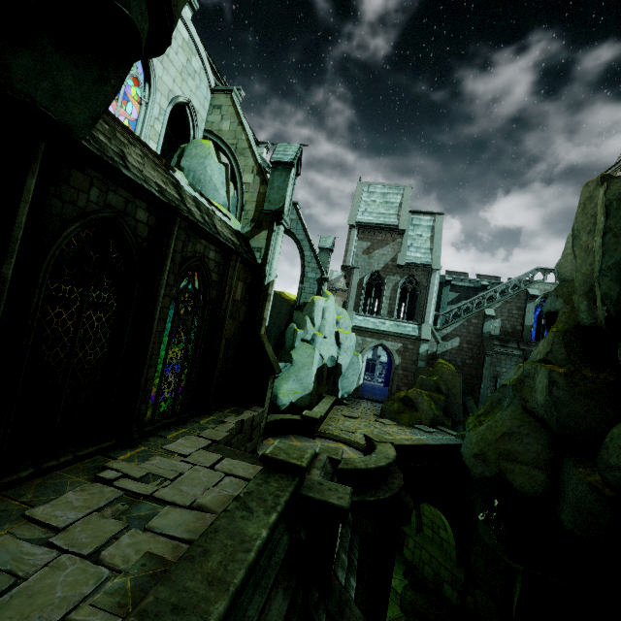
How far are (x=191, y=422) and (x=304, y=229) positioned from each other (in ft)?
62.5

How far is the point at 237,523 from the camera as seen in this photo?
404cm

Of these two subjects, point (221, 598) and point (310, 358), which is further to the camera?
point (310, 358)

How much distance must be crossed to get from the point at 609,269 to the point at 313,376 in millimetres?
16100

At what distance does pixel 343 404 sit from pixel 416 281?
520 inches

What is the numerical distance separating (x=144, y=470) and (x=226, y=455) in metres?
2.06

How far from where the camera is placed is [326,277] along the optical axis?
24.5 m

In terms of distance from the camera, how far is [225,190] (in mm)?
14133

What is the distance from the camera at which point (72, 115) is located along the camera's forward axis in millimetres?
3684

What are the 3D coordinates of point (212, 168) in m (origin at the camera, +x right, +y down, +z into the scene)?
(-4.28, -6.23, 13.62)

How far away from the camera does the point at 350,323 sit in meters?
27.1

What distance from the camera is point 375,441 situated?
1328cm

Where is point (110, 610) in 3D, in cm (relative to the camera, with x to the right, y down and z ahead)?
(-215, 322, 332)

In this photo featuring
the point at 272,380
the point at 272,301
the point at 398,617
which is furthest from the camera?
the point at 272,301

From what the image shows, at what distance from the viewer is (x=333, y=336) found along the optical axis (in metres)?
24.4

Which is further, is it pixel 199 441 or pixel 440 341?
pixel 440 341

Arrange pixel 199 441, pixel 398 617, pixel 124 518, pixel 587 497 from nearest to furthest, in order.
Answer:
pixel 124 518 < pixel 199 441 < pixel 587 497 < pixel 398 617

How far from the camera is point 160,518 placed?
16.0 feet

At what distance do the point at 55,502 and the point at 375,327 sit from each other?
2519cm

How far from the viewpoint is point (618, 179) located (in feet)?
30.9

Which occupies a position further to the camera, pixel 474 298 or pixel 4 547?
pixel 474 298

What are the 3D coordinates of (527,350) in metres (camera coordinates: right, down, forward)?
(18.06, 3.35, 25.86)

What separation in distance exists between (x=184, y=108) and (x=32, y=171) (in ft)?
37.4
